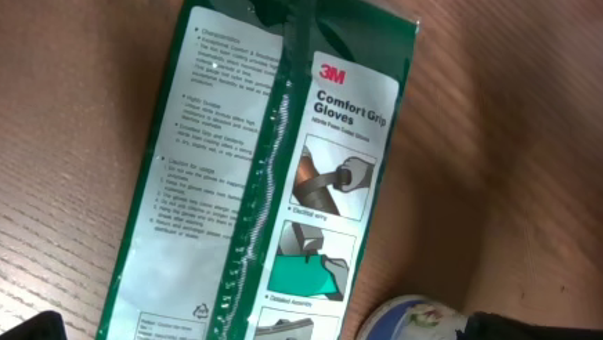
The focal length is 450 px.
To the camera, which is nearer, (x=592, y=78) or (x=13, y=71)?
(x=13, y=71)

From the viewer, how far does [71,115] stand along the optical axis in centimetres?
21.5

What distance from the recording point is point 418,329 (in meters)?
0.253

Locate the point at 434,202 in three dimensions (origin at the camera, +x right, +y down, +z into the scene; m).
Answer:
(0.086, 0.021, 0.301)

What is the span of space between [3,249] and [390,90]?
22.4 cm

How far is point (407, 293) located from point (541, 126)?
0.511 ft

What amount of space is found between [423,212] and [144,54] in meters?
0.195

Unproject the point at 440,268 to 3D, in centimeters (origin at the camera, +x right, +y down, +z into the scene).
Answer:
(9.1, 6.6, 30.5)

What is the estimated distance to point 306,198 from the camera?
0.805 ft

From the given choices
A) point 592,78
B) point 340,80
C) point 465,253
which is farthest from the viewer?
point 592,78

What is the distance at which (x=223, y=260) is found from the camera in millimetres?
232

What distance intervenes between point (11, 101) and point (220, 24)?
0.109 m

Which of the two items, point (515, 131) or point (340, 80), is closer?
point (340, 80)

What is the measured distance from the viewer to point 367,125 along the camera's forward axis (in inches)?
10.34

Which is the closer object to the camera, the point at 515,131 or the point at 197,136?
the point at 197,136

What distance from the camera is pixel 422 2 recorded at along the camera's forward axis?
292 millimetres

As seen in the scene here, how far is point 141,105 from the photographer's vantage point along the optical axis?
0.227m

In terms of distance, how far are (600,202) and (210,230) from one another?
11.97 inches

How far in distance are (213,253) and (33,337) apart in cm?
15.4

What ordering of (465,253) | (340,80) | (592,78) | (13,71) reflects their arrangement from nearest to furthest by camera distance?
(13,71)
(340,80)
(465,253)
(592,78)

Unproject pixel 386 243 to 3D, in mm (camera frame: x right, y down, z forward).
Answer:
(53, 47, 288)

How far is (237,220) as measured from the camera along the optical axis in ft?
0.769

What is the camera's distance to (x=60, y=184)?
0.701 feet
